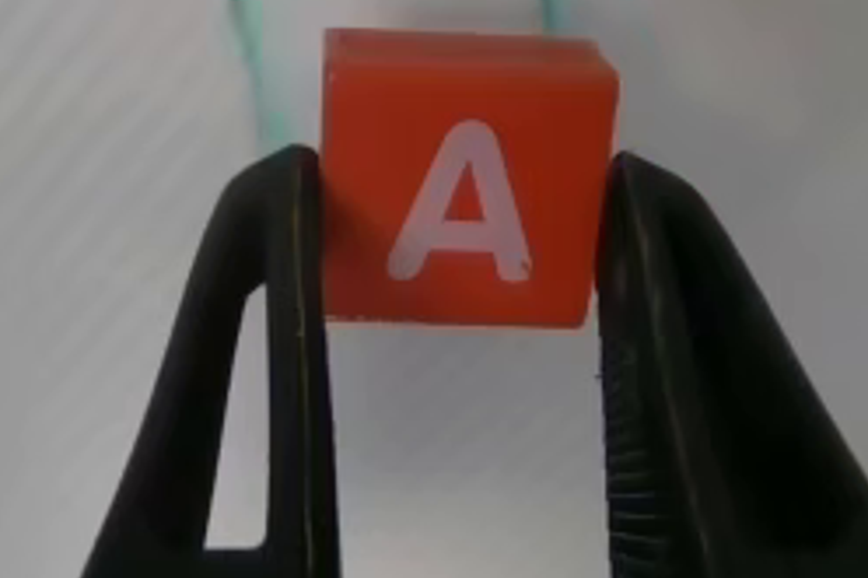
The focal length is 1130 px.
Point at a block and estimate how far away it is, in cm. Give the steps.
Location: (463, 117)
Endpoints: (323, 173), (603, 184)
Apparent size = sqrt((603 - 323)^2 + (184 - 173)^2) = 280 px
Real size: about 3.0 cm
Distance = focal length * real size / apparent size = 1130 * 3.0 / 280 = 12.1 cm
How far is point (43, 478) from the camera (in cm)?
18.0
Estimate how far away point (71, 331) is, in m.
0.17
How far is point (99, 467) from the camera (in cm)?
18.0
